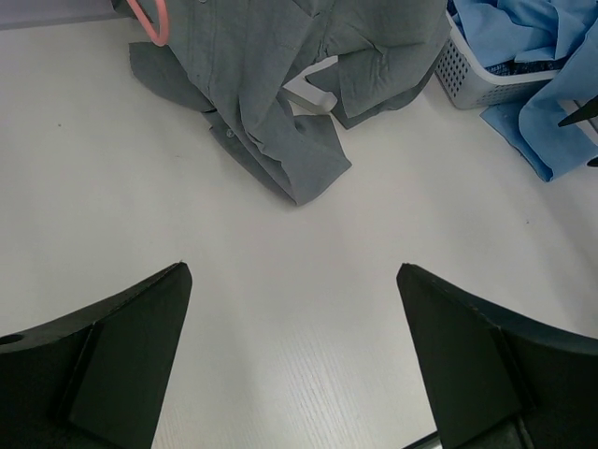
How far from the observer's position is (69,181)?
0.450 metres

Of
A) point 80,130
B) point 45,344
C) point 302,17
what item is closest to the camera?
point 45,344

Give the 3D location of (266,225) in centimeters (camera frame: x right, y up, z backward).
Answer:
(-4.3, 0.3, -46.7)

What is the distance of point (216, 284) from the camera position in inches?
16.86

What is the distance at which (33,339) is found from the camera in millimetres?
75

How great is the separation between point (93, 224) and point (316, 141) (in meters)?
0.302

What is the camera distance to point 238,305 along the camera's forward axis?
423 mm

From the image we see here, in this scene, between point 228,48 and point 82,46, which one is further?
point 82,46

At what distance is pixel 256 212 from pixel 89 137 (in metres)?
0.244

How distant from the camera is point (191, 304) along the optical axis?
1.362 ft

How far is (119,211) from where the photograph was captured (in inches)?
17.51

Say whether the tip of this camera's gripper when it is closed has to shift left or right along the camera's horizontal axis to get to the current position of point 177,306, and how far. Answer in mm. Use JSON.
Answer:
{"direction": "left", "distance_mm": 43}

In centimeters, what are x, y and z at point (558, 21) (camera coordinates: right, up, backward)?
(34.5, 27.5, -48.3)

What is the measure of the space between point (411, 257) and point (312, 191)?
0.158 metres

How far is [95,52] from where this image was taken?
1.753 ft

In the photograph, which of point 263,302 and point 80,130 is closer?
point 263,302

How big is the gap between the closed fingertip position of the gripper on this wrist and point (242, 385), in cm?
29.0

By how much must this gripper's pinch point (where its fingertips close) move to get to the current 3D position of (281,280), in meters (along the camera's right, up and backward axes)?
(-0.021, -0.044, -0.293)

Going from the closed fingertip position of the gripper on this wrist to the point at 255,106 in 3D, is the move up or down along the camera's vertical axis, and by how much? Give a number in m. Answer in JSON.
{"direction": "up", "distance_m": 0.141}

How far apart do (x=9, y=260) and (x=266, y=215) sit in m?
0.296

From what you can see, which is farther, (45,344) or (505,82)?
(505,82)

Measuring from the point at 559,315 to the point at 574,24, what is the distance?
39.1 centimetres

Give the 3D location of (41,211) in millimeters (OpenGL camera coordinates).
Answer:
(-309, 19, -431)

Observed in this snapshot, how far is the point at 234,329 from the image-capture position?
0.412 metres

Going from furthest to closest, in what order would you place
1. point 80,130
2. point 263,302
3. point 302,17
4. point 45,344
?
point 80,130, point 263,302, point 302,17, point 45,344

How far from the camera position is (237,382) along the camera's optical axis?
391 millimetres

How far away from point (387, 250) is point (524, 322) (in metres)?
0.396
